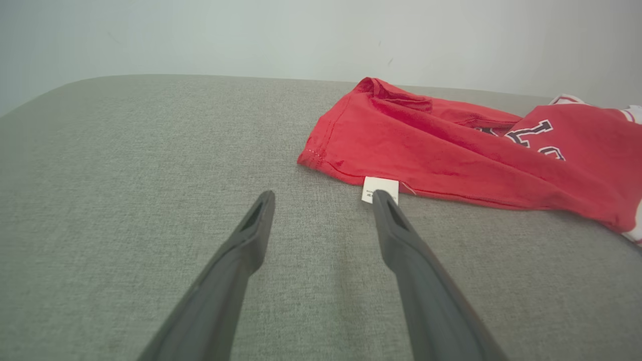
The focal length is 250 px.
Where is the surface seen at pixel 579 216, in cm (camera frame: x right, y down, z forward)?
(22.4, 2.1, 20.0)

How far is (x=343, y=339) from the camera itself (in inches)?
5.15

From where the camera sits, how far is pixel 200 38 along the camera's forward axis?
19.49 inches

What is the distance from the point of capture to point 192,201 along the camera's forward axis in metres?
0.18

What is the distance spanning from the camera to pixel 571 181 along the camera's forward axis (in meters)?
0.20

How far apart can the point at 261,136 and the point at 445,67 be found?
558mm

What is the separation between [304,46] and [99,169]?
0.47m

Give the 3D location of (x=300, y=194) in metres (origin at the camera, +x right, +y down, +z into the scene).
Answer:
(-0.016, 0.002, 0.191)

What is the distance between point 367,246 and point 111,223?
17.6 cm

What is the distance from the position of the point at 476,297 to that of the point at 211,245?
0.569ft

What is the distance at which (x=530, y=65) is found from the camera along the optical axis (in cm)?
59.1

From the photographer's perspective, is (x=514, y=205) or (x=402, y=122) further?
(x=402, y=122)

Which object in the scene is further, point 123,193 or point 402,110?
point 402,110

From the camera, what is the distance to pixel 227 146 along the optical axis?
22.5cm

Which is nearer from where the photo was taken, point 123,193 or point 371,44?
point 123,193

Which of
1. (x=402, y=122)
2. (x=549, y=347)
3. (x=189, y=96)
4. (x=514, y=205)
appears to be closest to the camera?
(x=549, y=347)

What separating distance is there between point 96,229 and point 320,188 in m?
0.16

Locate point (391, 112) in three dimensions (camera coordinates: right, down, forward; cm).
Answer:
(7.3, -8.4, 25.2)

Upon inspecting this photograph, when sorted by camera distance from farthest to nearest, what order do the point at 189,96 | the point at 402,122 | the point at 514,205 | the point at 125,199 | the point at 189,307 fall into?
the point at 189,96
the point at 402,122
the point at 514,205
the point at 125,199
the point at 189,307

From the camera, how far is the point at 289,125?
258mm

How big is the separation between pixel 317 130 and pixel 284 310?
0.15m

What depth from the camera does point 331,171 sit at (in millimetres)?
201

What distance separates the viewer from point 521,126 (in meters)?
0.26
